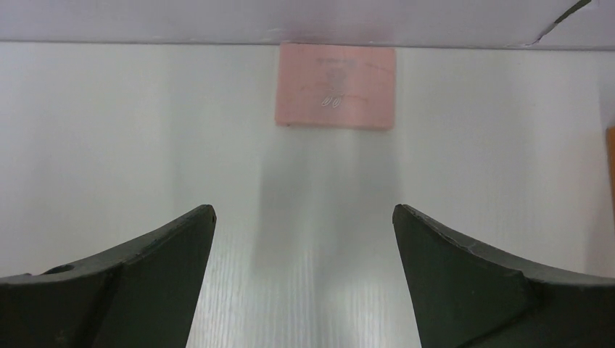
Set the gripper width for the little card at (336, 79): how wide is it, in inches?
1.9 inches
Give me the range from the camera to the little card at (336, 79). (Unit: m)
0.191 metres
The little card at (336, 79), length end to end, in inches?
2.8 inches
